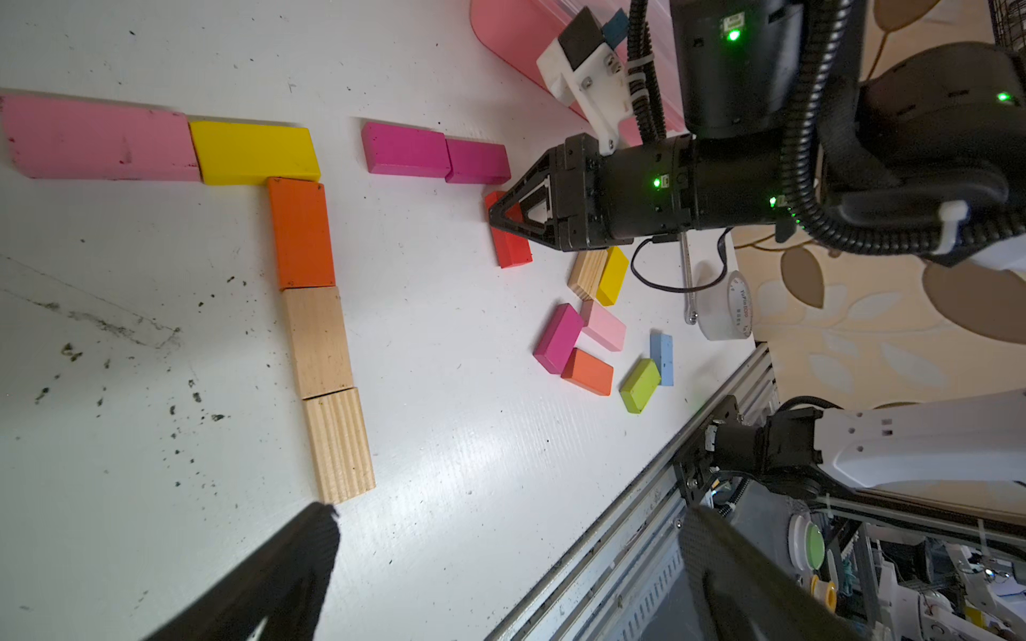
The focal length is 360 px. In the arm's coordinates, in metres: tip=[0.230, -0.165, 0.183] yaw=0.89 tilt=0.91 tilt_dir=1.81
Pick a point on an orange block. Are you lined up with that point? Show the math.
Orange block: pixel (304, 261)
Going straight down, the gripper lands at: (351, 455)
Gap right in the image ≈ -0.036 m
Gap up in the image ≈ 0.105 m
Image right, in the arm's axes = (cos(yaw), sin(yaw)) = (cos(0.89), sin(0.89)) = (0.629, 0.777)
Image up, in the arm's axes = (-sin(yaw), cos(yaw)) = (-0.777, 0.629)
Move = gap right * image right + gap up * image up = -0.036 * (0.629, 0.777) + 0.105 * (-0.777, 0.629) = (-0.104, 0.038) m
Target = tip + move = (0.230, -0.165) + (-0.104, 0.038) = (0.126, -0.127) m
Length of the move = sqrt((-0.104)^2 + 0.038^2) = 0.111 m
Lined up (within 0.02 m)? 0.111 >= 0.02, so no
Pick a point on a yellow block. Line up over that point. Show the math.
Yellow block: pixel (243, 154)
Going straight down, the gripper lands at: (351, 455)
Gap right in the image ≈ -0.071 m
Gap up in the image ≈ 0.155 m
Image right, in the arm's axes = (cos(yaw), sin(yaw)) = (cos(0.89), sin(0.89)) = (0.629, 0.777)
Image up, in the arm's axes = (-sin(yaw), cos(yaw)) = (-0.777, 0.629)
Move = gap right * image right + gap up * image up = -0.071 * (0.629, 0.777) + 0.155 * (-0.777, 0.629) = (-0.165, 0.042) m
Target = tip + move = (0.230, -0.165) + (-0.165, 0.042) = (0.065, -0.123) m
Length of the move = sqrt((-0.165)^2 + 0.042^2) = 0.170 m
Lined up before the move (within 0.02 m)? 0.170 >= 0.02, so no
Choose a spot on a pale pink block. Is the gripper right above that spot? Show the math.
Pale pink block: pixel (115, 145)
Going straight down, the gripper lands at: (351, 455)
Gap right in the image ≈ -0.118 m
Gap up in the image ≈ 0.139 m
Image right, in the arm's axes = (cos(yaw), sin(yaw)) = (cos(0.89), sin(0.89)) = (0.629, 0.777)
Image up, in the arm's axes = (-sin(yaw), cos(yaw)) = (-0.777, 0.629)
Move = gap right * image right + gap up * image up = -0.118 * (0.629, 0.777) + 0.139 * (-0.777, 0.629) = (-0.182, -0.004) m
Target = tip + move = (0.230, -0.165) + (-0.182, -0.004) = (0.048, -0.169) m
Length of the move = sqrt((-0.182)^2 + (-0.004)^2) = 0.182 m
Lined up (within 0.02 m)? 0.182 >= 0.02, so no
